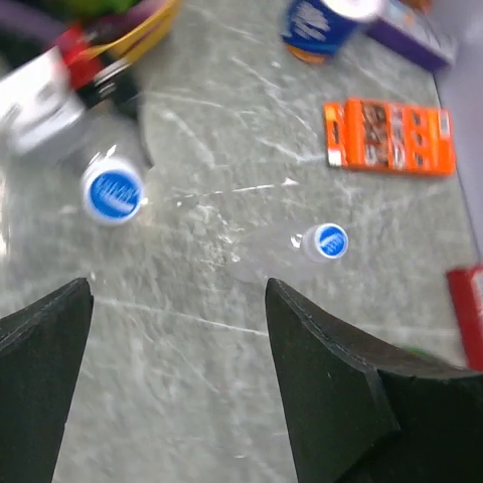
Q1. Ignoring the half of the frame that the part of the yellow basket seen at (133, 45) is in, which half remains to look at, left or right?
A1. right

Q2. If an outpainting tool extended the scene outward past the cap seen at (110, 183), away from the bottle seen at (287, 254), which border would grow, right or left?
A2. left

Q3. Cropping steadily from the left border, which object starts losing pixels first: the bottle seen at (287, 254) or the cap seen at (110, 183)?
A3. the cap

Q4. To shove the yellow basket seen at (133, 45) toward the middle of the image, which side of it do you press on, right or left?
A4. left

